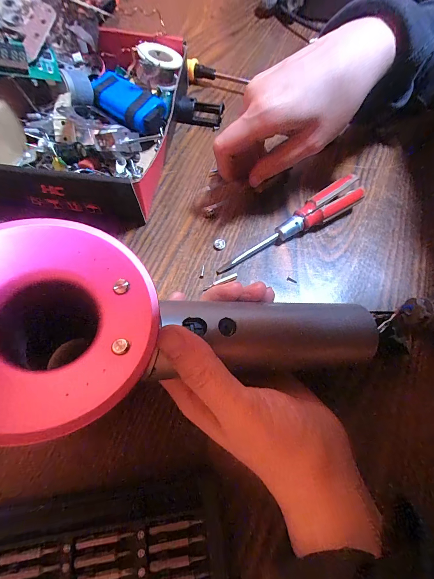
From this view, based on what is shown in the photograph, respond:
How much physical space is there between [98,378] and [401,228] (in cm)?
26.7

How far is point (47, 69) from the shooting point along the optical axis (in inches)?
9.35

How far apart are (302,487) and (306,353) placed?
6.1 centimetres

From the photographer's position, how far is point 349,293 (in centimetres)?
22.4

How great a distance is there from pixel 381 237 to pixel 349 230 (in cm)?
2.7

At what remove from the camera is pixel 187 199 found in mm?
259

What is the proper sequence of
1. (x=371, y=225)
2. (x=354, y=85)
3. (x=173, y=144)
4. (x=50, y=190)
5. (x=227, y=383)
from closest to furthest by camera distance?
(x=227, y=383) < (x=354, y=85) < (x=50, y=190) < (x=371, y=225) < (x=173, y=144)

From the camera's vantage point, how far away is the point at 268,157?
0.217 meters

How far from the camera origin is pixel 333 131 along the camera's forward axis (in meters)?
0.200

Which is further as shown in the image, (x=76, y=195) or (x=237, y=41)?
(x=237, y=41)

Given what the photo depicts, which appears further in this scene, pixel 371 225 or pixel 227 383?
pixel 371 225

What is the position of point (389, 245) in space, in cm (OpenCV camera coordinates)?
(14.5, -3.7, 24.4)

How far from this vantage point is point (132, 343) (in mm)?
105

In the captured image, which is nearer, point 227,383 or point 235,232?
point 227,383

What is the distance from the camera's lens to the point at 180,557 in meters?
0.139

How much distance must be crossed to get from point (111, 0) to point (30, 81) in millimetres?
232

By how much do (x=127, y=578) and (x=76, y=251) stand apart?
152mm

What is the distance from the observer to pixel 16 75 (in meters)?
0.225

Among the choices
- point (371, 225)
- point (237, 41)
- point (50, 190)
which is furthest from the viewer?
point (237, 41)

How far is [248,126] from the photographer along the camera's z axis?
7.55 inches

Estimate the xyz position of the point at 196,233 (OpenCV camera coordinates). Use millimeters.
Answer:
(-17, -47, 242)

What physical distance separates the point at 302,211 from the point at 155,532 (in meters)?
0.229

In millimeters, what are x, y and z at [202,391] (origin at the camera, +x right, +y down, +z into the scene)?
(-6, 41, 117)
